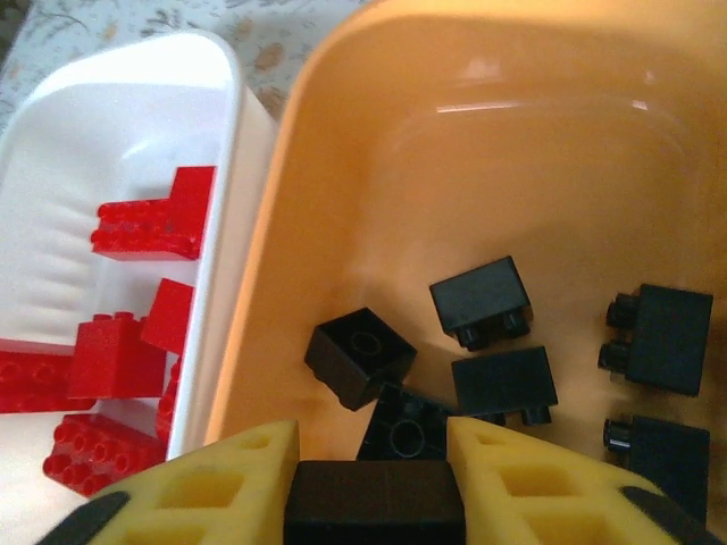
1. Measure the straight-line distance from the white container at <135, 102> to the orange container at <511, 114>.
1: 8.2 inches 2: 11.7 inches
1
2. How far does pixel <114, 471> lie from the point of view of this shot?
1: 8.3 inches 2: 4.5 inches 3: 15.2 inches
1
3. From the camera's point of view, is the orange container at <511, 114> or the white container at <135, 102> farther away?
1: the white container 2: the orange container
1
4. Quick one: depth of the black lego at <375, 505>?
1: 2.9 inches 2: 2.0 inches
1
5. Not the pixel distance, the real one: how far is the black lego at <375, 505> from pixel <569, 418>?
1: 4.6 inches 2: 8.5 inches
1
